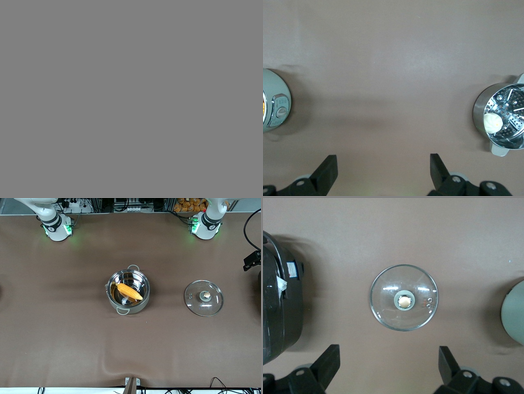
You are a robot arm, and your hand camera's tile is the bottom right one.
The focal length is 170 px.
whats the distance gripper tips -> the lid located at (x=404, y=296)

38.4 centimeters.

